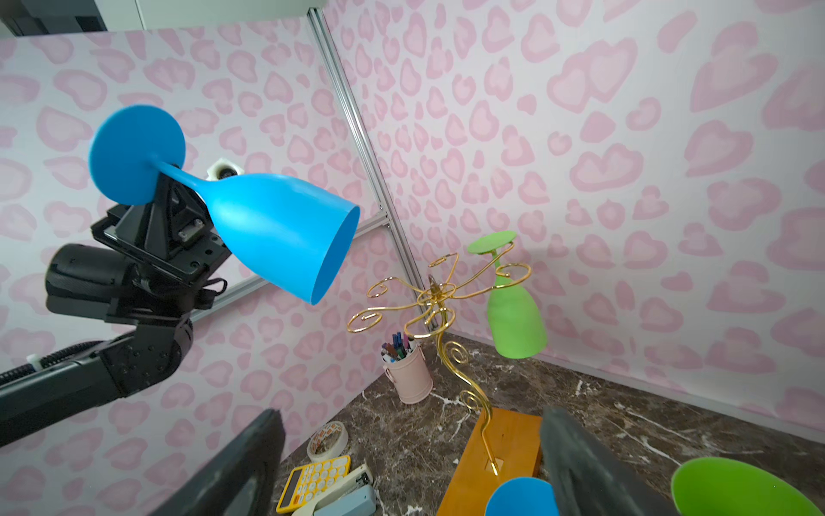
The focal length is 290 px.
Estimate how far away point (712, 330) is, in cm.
43.2
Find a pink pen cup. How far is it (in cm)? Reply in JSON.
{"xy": [408, 373], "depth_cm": 67.9}
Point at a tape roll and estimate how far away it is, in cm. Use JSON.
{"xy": [328, 441], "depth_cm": 69.2}
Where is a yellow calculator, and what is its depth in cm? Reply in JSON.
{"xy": [313, 477], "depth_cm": 59.8}
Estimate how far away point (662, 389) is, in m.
0.498
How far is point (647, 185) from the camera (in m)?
0.424
